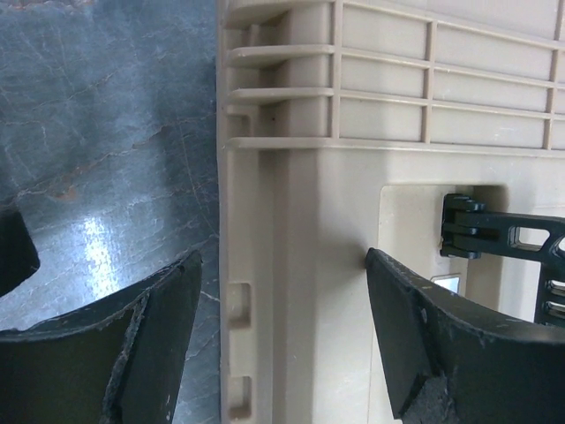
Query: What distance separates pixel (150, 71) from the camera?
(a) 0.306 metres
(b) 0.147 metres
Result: a
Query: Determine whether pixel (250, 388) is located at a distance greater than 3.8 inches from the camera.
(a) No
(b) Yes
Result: b
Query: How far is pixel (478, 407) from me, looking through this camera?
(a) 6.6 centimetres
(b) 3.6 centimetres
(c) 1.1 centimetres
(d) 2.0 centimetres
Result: a
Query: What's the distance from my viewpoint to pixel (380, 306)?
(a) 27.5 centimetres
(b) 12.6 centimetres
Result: b
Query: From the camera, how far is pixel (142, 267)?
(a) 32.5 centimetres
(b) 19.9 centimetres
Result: a
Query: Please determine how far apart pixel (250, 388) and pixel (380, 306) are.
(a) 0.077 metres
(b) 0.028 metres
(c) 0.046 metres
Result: a
